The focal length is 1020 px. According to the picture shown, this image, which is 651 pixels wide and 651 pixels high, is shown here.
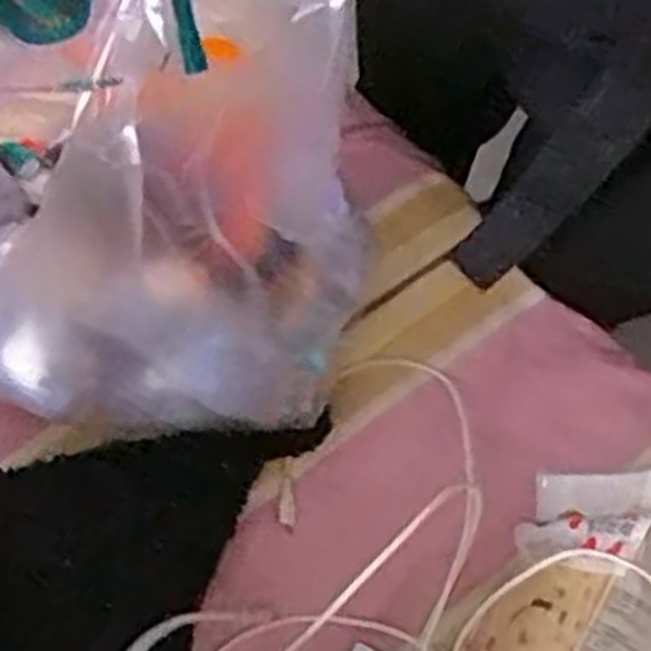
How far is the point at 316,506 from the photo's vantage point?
0.66 meters

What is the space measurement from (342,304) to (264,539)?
15.7 centimetres

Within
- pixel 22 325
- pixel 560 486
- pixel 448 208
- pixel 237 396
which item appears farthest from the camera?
pixel 448 208

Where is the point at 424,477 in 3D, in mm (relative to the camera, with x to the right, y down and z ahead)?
(65, 101, 682)

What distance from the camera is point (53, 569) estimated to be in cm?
59.7

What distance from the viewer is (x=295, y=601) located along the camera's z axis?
644mm

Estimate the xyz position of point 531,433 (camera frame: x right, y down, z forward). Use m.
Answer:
(0.138, 0.073, 0.690)

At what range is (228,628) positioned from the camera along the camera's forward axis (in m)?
0.64

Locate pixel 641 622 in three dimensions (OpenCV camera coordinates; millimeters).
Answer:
(169, 159, 551)

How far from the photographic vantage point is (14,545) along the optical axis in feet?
1.94

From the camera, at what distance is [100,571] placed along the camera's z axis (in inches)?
23.92

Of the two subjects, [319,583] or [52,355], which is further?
[319,583]

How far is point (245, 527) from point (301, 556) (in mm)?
41

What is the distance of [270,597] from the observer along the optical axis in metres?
0.64

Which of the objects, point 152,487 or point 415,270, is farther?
point 415,270

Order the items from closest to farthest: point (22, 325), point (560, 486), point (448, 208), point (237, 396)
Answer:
point (22, 325)
point (237, 396)
point (560, 486)
point (448, 208)

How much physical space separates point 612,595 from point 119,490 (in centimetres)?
29.2

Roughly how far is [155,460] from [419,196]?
26.4cm

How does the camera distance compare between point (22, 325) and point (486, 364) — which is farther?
point (486, 364)

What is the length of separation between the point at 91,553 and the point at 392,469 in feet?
0.66

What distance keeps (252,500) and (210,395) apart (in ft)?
0.31

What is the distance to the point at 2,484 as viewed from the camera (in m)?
0.60

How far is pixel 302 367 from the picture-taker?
61.8 cm
